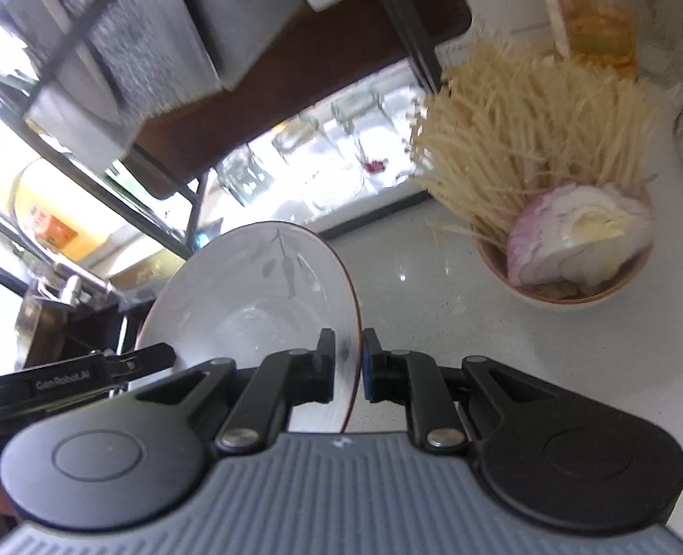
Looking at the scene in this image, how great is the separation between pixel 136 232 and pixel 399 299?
1.847 ft

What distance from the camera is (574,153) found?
15.7 centimetres

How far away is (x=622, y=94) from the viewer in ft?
0.469

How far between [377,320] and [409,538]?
248mm

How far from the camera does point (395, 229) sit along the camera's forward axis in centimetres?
31.4

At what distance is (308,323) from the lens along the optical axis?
0.183 m

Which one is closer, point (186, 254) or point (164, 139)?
point (164, 139)

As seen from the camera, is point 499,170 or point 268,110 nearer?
point 499,170

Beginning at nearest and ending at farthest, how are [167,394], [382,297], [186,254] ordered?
[167,394] < [382,297] < [186,254]

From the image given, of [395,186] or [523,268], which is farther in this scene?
[395,186]

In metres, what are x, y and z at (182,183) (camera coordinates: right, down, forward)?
(-0.185, -0.106, 0.365)

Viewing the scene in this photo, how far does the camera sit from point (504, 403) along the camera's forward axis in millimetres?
66

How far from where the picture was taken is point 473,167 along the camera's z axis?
0.180 metres

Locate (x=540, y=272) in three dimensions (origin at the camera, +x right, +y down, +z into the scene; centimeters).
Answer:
(10.2, -0.1, 16.0)

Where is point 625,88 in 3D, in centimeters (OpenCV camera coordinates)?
(18.2, -11.6, 14.2)

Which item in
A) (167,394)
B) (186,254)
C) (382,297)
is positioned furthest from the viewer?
(186,254)

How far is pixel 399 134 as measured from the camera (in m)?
0.314

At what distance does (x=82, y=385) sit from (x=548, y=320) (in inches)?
11.67

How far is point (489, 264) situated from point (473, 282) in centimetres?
7.5

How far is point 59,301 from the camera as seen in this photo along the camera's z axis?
0.481 metres

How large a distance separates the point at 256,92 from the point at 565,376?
330mm

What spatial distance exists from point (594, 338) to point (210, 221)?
1.581ft

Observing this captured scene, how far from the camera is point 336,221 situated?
0.333 m
